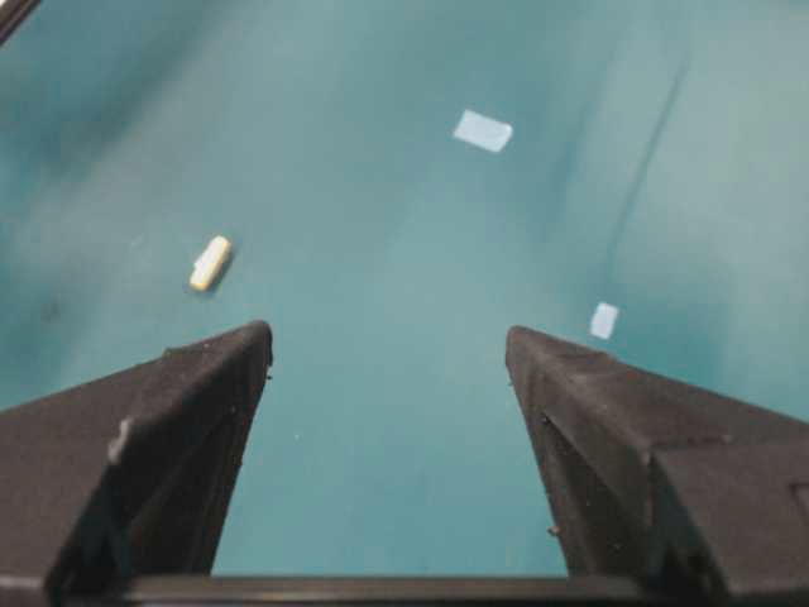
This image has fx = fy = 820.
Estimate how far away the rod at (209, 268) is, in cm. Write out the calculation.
Physical size ≈ 2.8 cm
Opposite edges: (195, 290), (228, 239)
Apparent size = √((228 - 195)² + (290 - 239)²) = 61 px
Distance = focal length · physical size / apparent size = 820 · 2.8 / 61 = 37.6 cm
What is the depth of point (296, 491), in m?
0.345
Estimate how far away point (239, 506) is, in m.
0.337
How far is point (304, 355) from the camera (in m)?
0.365
